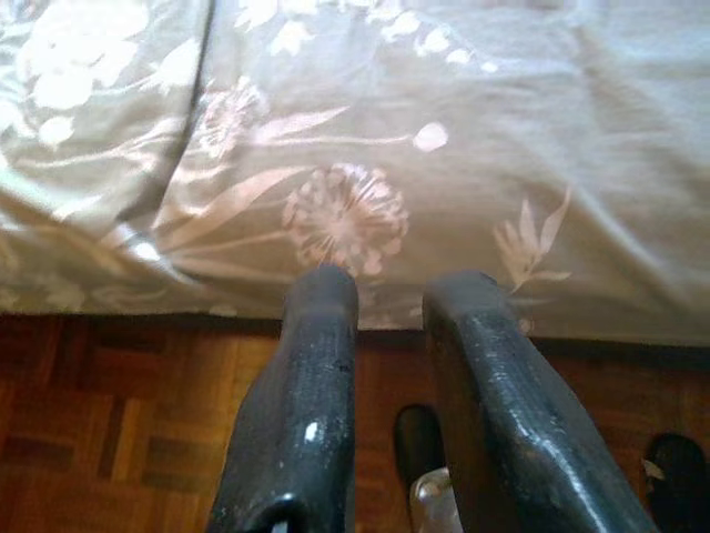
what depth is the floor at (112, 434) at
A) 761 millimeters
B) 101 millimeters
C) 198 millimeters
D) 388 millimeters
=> A
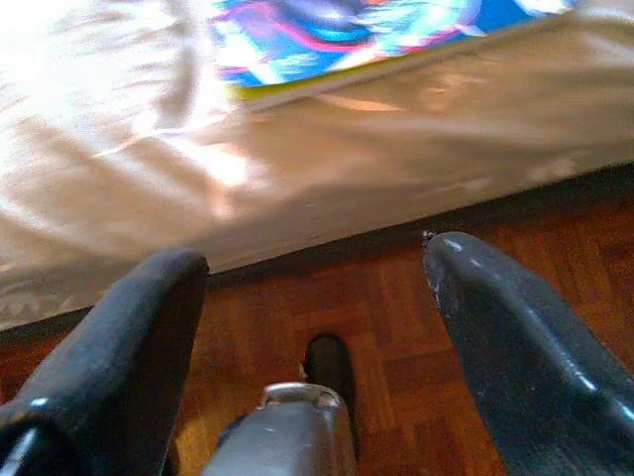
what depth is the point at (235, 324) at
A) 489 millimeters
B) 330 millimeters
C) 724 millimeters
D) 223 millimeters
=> C
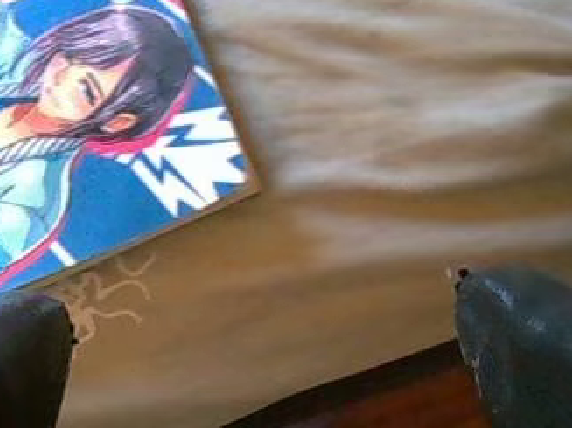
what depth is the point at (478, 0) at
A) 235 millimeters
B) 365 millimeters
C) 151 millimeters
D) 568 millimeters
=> A
